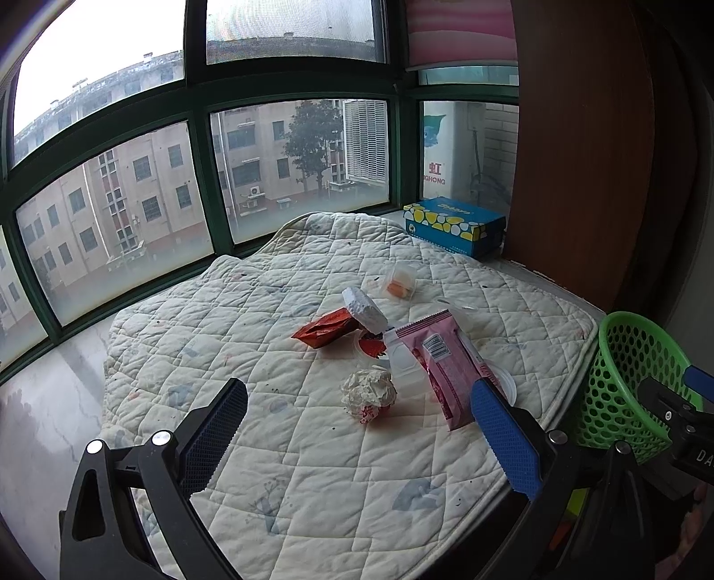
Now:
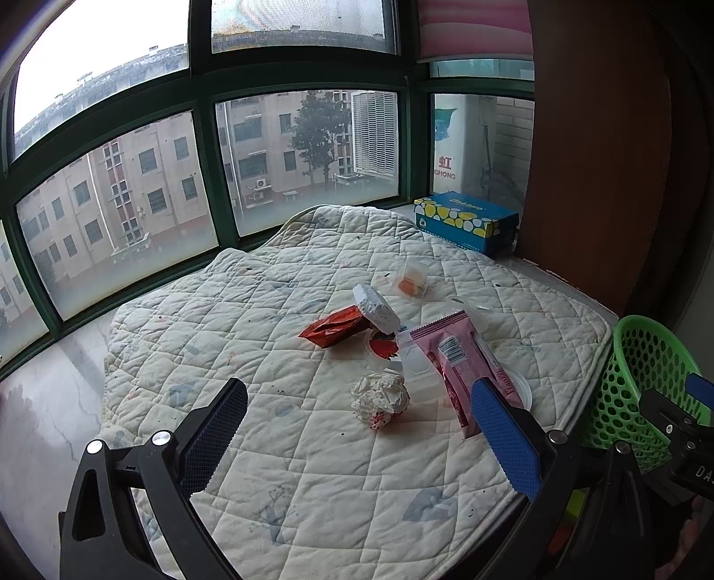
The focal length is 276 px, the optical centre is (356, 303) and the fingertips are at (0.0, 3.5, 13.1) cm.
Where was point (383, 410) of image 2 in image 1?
[370, 403]
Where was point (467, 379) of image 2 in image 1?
[451, 373]
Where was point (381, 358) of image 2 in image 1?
[370, 356]
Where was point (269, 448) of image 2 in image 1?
[264, 443]
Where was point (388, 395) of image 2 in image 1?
[376, 390]
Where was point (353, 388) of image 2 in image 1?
[343, 384]
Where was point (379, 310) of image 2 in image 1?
[367, 311]
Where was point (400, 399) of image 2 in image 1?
[387, 393]
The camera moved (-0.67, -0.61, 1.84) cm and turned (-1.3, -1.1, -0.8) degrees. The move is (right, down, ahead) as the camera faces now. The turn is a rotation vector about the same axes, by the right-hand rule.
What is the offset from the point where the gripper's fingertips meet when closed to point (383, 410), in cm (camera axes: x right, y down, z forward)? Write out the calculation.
Same point in image 1: (370, 403)
Lens distortion: small
Without the rotation = (370, 403) rotated by (1.3, 1.1, 0.8) degrees = (374, 396)
Disparity in y = 396 - 410 = -14 px
Pixels from centre = 396 - 303 = 93 px
Depth = (focal length × move down - pixels from centre × move ahead) / disparity = (276 × (-0.61) - 93 × 1.84) / (-14) = (-168.36 - 171.12) / (-14) = -339.48 / (-14) = 24.2 cm
Right of the camera ≈ 2.5 cm
Down from the camera ≈ 9.9 cm
From the fingertips = (right, down, depth) - fingertips = (2.5, 9.9, 24.2) - (0.0, 3.5, 13.1) = (2.5, 6.4, 11.1) cm
Between the fingers? no
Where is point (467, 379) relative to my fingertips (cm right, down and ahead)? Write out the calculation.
Same point in image 1: (451, 373)
Lens distortion: too large to triangulate
Estimated depth ≈ 24.4 cm
Right of the camera ≈ 10.7 cm
Down from the camera ≈ 7.3 cm
From the fingertips = (right, down, depth) - fingertips = (10.7, 7.3, 24.4) - (0.0, 3.5, 13.1) = (10.7, 3.8, 11.3) cm
Between the fingers? no
